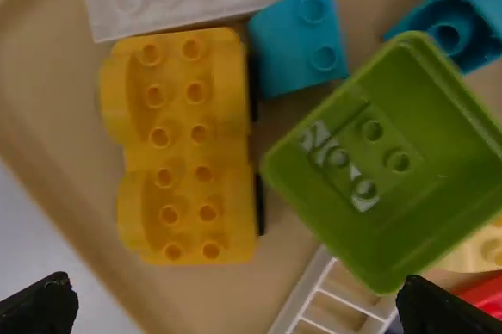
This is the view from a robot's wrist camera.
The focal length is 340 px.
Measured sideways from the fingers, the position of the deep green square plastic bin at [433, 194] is 7.4 cm right.
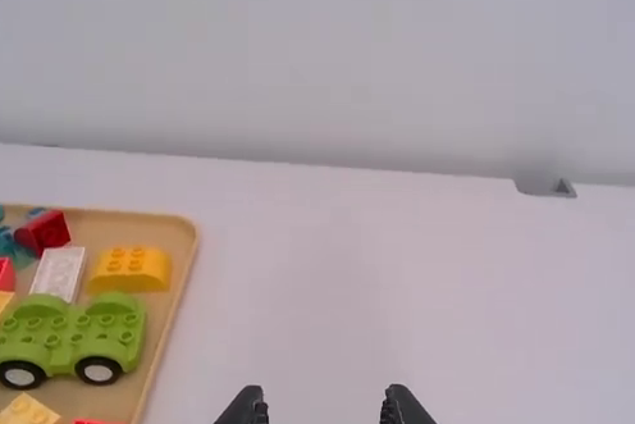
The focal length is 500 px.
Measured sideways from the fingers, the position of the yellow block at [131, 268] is 14.9 cm left.
